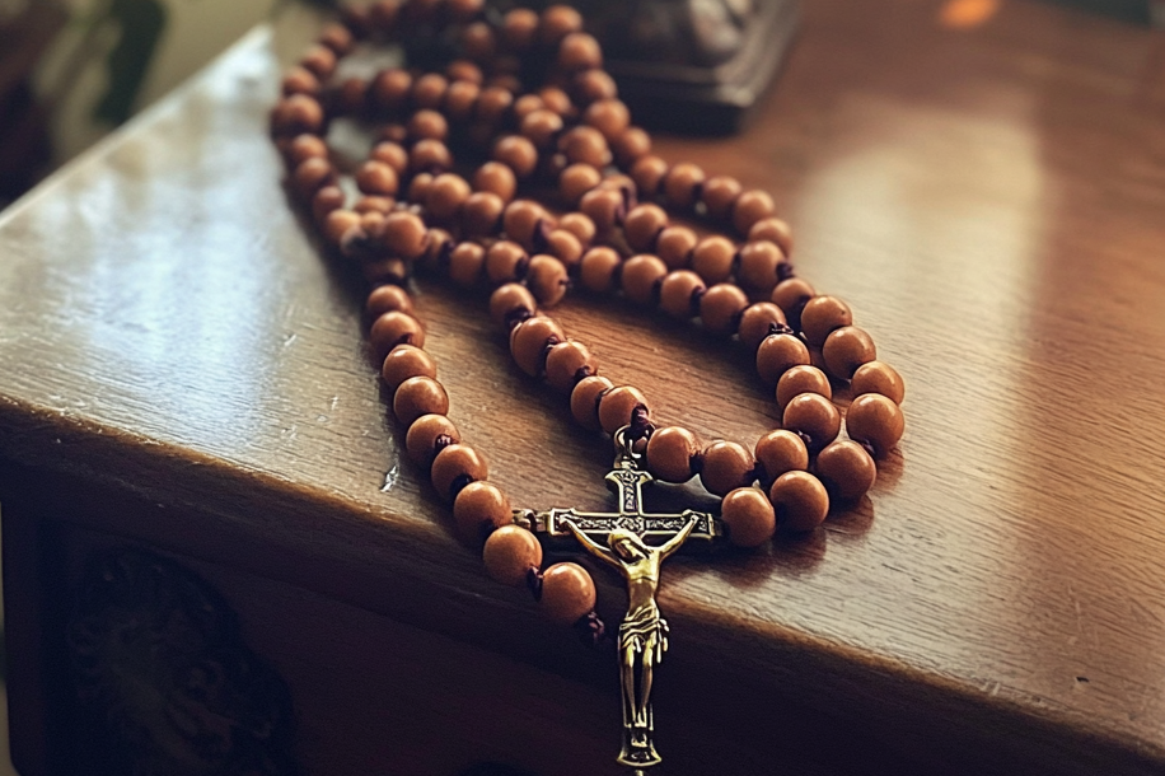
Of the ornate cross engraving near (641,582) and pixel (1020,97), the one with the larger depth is pixel (1020,97).
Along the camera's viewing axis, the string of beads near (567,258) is 38cm out.
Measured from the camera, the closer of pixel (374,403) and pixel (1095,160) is pixel (374,403).
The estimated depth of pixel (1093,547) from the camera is 33cm.
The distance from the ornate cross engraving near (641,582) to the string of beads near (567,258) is 8cm.
